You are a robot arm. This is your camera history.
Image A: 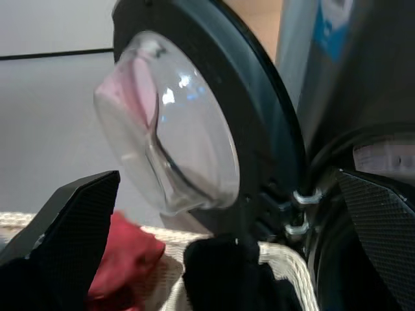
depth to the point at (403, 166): 5 inches
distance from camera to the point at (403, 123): 5 inches
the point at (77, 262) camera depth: 3 inches
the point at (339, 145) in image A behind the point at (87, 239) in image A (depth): 5 inches
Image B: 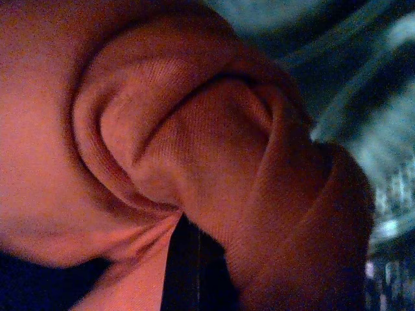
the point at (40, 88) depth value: 3 inches
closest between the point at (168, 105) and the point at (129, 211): The point at (168, 105)
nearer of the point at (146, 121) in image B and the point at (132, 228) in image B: The point at (146, 121) in image B
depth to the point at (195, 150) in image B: 3 inches
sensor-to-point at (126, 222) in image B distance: 4 inches
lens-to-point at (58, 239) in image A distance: 3 inches
